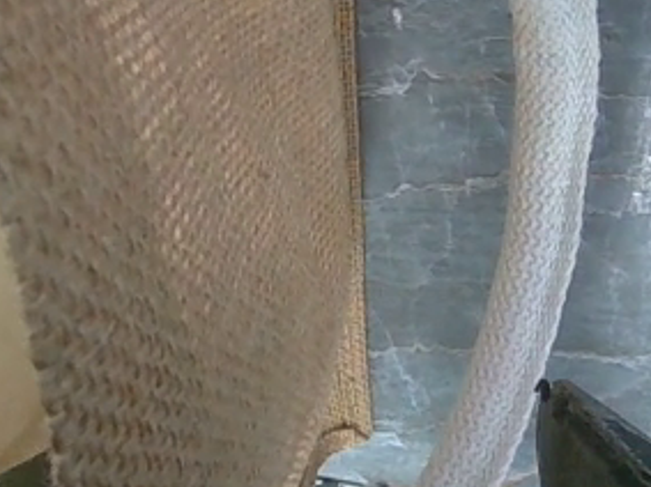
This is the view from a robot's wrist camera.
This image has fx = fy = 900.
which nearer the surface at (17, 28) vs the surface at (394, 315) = The surface at (17, 28).
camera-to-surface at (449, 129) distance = 31 cm.
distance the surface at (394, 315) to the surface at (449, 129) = 8 cm.
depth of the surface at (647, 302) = 31 cm.
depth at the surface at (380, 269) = 34 cm.
